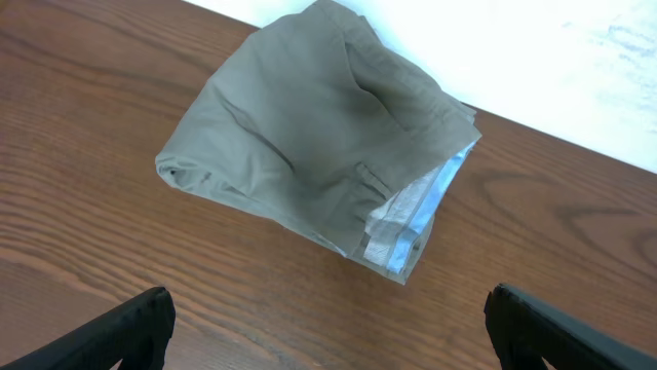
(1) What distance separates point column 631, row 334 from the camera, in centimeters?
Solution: 36.1 cm.
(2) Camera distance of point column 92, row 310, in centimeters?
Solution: 30.7 cm.
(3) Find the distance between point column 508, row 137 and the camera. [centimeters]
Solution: 42.7 cm.
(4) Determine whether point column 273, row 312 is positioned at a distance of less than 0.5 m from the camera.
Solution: Yes.
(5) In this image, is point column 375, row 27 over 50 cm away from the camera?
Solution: No.
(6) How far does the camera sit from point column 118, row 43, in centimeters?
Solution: 40.5 cm.
